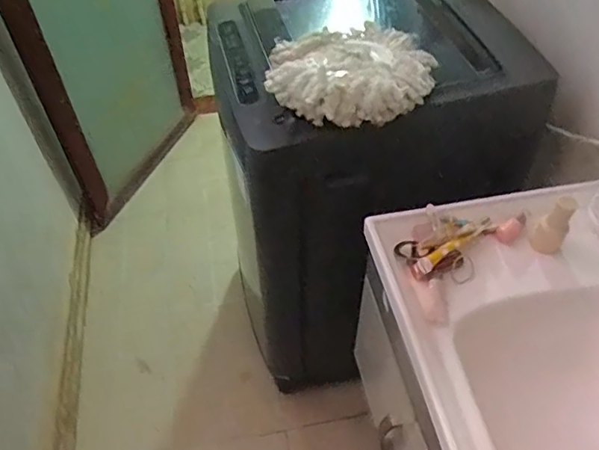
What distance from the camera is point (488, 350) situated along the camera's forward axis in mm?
755

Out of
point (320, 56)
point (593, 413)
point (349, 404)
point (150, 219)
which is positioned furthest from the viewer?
point (150, 219)

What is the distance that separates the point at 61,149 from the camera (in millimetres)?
1474

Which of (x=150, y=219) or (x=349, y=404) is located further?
(x=150, y=219)

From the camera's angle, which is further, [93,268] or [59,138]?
[93,268]

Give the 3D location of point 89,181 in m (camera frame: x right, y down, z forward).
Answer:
(-0.678, -0.141, 1.690)

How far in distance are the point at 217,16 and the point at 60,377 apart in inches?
39.58

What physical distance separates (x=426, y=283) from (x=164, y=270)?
1154 millimetres

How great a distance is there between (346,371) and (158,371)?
55.6 cm

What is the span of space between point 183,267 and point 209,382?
391 mm

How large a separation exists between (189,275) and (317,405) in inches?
22.96

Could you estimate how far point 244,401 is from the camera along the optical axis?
1.443 metres

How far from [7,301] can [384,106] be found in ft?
2.933

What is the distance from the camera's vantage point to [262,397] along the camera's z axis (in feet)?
4.738

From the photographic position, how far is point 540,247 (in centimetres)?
75.3

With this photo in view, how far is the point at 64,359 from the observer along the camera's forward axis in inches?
55.03

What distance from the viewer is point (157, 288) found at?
1.678 meters

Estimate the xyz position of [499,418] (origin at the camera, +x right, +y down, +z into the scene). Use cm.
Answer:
(28.3, 27.3, 74.1)

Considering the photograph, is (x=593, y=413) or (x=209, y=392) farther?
(x=209, y=392)

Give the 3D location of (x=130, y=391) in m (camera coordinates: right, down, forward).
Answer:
(-0.486, 0.478, 1.506)

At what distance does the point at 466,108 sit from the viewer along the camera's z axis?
34.84 inches

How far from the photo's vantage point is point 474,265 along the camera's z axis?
0.736 m

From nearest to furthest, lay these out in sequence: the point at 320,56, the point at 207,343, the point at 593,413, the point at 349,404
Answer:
the point at 593,413, the point at 320,56, the point at 349,404, the point at 207,343
